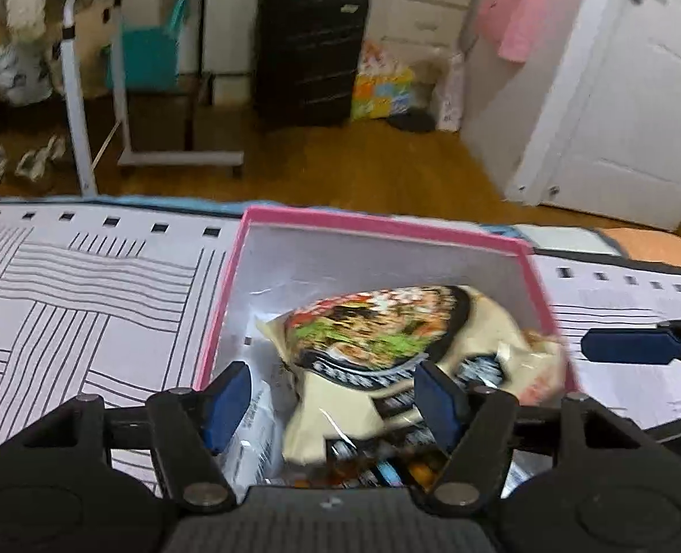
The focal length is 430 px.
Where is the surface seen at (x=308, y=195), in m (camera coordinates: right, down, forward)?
(-0.091, -0.236, 1.232)

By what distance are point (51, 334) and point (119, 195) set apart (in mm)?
910

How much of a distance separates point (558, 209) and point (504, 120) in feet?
1.255

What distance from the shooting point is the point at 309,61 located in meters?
1.309

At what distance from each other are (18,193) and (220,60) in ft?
2.827

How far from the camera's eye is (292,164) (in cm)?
132.9

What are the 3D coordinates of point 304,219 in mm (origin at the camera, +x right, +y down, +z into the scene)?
(-24, -38, 287)

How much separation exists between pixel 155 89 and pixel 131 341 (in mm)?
1179

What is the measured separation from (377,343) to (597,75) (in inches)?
51.38

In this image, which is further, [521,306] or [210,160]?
[210,160]

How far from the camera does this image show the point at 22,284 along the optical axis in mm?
317

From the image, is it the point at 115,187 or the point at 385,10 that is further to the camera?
the point at 385,10

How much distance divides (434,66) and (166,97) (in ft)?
3.511

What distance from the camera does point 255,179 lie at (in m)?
1.235

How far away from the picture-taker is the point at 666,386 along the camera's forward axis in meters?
0.348

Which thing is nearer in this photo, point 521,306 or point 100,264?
point 521,306

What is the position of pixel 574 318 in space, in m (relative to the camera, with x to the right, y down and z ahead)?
(0.244, 0.044, 0.400)

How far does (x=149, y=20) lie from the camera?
4.188 ft

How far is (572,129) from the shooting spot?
3.936ft

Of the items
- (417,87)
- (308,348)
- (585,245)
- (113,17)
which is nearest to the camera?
(308,348)

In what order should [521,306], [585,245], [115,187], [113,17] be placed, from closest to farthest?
1. [521,306]
2. [585,245]
3. [113,17]
4. [115,187]

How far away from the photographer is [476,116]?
1.559m

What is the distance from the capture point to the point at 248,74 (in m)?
1.484
